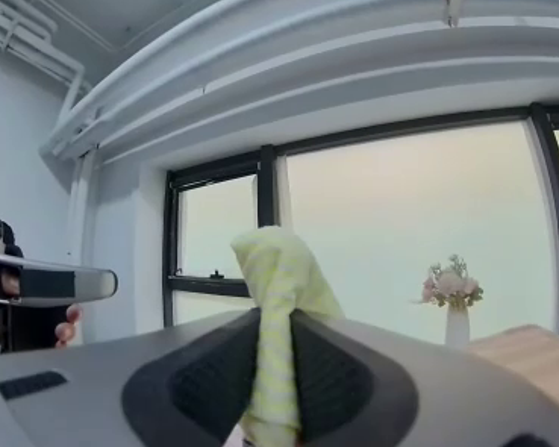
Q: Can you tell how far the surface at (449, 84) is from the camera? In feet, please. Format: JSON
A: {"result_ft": 2.6}
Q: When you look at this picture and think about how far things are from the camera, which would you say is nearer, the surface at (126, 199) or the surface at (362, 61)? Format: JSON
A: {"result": "surface at (362, 61)"}
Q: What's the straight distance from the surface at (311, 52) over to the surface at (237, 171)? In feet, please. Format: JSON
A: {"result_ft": 2.9}
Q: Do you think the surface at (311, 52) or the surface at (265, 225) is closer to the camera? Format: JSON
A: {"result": "surface at (311, 52)"}
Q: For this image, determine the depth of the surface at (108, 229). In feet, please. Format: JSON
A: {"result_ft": 5.4}
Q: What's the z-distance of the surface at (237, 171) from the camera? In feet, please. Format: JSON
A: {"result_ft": 5.1}
